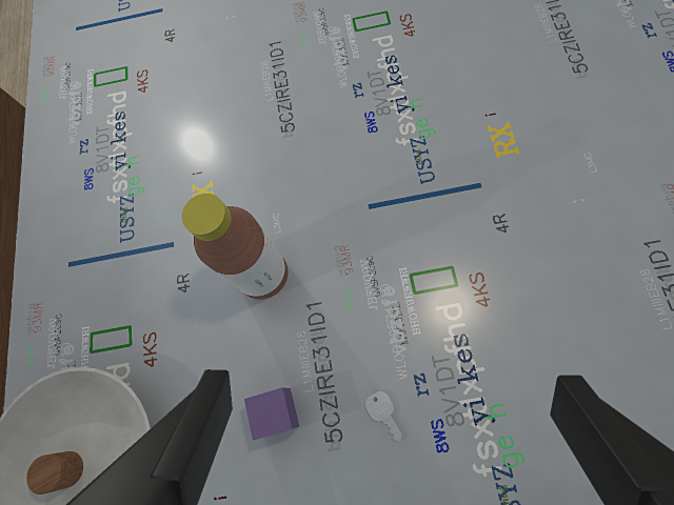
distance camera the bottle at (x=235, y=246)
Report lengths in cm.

Approximately 33cm.

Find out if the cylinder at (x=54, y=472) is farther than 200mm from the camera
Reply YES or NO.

YES.

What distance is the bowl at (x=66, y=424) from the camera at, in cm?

Approximately 42cm.

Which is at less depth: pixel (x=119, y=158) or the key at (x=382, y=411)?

The key at (x=382, y=411).

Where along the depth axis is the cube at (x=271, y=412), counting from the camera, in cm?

Approximately 38cm.

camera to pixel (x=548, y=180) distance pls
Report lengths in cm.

Approximately 45cm.

